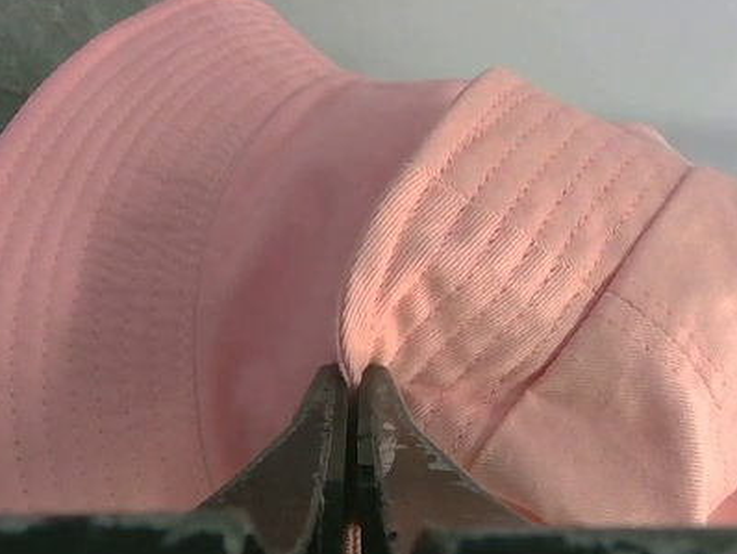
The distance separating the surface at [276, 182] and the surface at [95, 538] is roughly 15.5 cm.
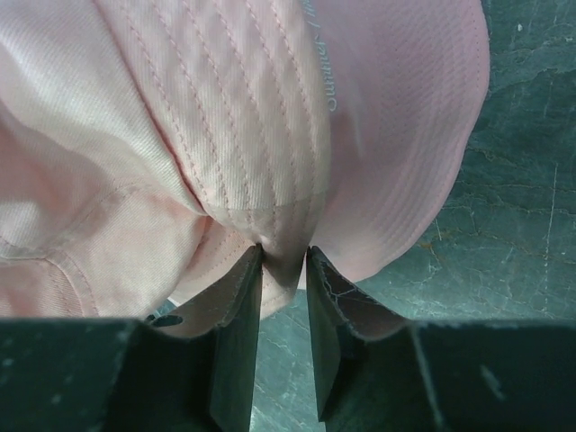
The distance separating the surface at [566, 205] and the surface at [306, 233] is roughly 20.1 cm.
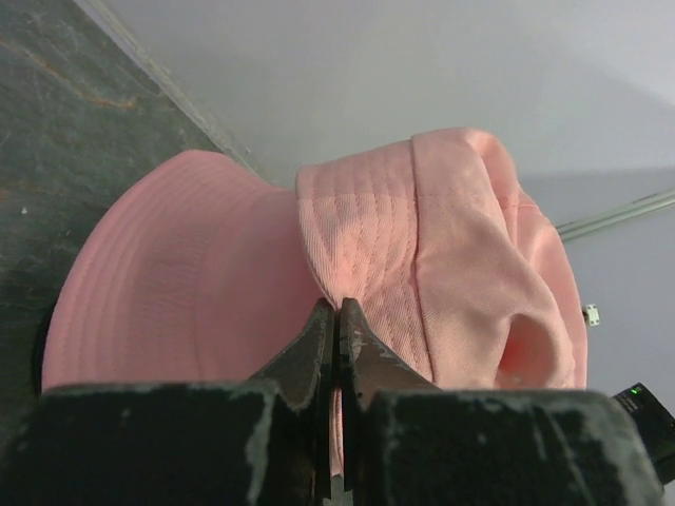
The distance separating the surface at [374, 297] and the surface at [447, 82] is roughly 52.5 cm.
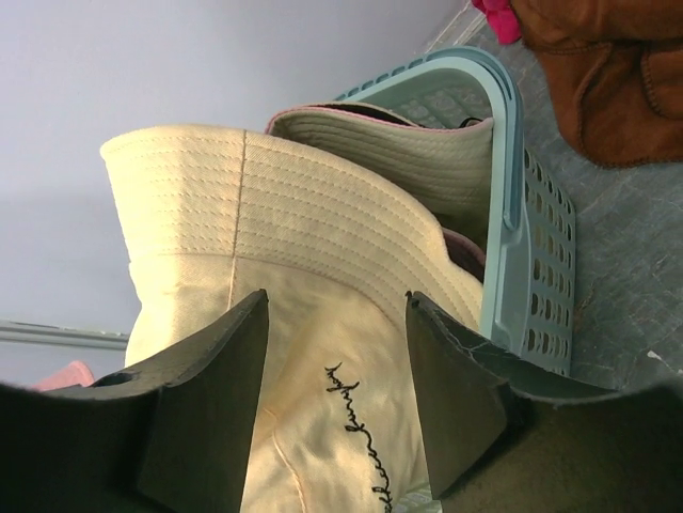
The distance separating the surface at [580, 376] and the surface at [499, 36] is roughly 34.1 cm.
